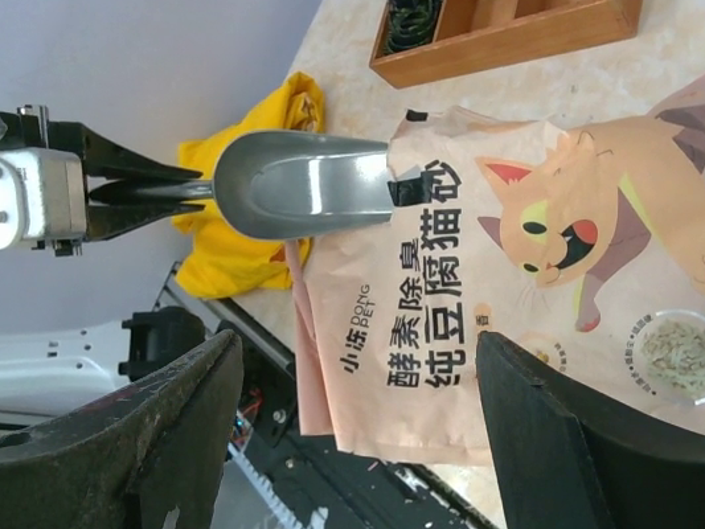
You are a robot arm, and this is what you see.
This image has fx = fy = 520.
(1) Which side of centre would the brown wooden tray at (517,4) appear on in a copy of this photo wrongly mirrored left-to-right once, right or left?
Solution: left
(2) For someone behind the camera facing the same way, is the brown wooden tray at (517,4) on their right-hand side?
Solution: yes
